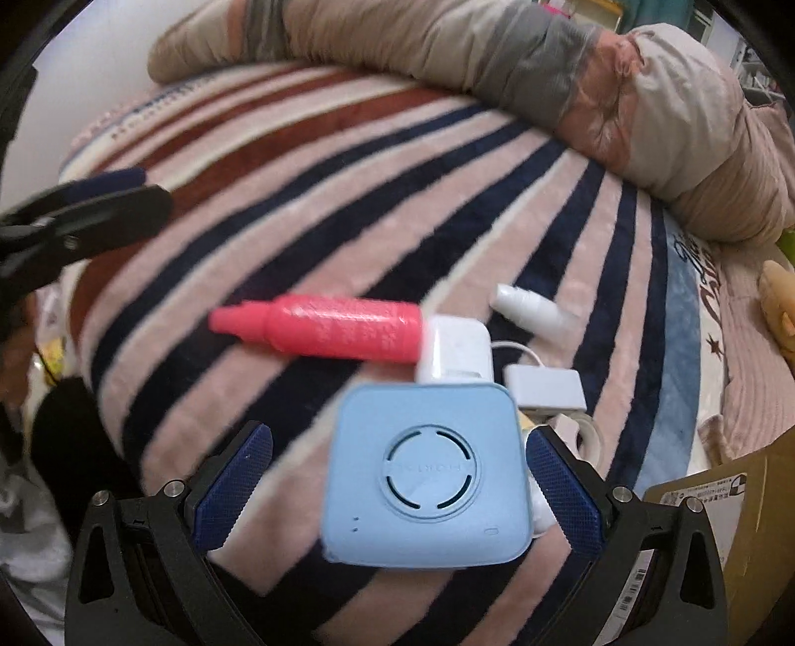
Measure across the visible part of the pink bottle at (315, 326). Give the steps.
Real size ≈ 3.1 cm
Edges: (313, 356), (319, 297)
Size in the image = √((319 − 313)² + (356 − 297)²) = 59 px
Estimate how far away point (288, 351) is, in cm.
15.5
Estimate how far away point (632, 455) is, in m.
0.157
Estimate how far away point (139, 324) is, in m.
0.156
